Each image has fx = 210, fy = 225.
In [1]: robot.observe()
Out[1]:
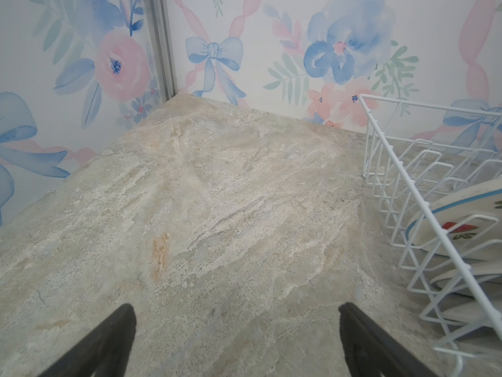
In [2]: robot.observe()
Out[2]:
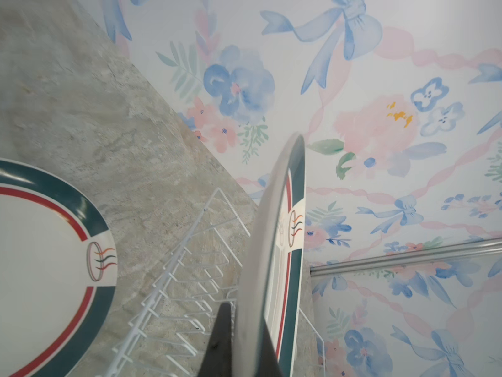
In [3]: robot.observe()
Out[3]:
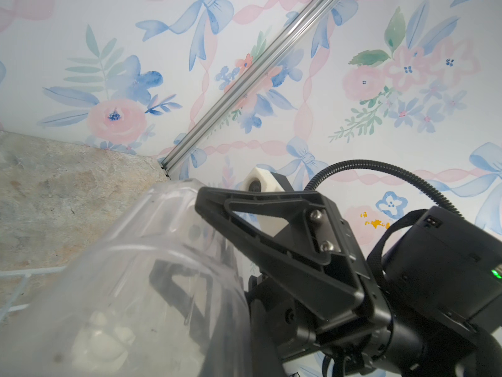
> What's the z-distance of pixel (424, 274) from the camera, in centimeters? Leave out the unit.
14.6
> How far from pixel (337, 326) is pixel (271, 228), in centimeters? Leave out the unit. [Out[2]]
94.5
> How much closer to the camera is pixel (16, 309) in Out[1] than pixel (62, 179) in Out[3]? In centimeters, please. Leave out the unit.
17.8
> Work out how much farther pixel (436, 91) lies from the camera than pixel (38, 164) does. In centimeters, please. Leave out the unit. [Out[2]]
20.5
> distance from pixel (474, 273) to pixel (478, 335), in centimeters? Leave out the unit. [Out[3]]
4.6
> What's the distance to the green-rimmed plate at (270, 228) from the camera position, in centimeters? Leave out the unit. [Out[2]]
7.7
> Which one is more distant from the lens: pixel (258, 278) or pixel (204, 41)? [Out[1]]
pixel (204, 41)
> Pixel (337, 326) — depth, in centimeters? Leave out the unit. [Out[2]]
82.1
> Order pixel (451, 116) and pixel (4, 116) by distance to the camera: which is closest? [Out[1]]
pixel (4, 116)
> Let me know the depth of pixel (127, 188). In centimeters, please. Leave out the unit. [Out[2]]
31.6
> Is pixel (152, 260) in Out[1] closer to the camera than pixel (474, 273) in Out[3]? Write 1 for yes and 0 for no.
0
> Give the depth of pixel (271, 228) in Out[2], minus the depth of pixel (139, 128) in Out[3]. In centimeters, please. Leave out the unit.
-46.1
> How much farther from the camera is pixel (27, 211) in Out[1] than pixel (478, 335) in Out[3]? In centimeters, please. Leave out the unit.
11.6
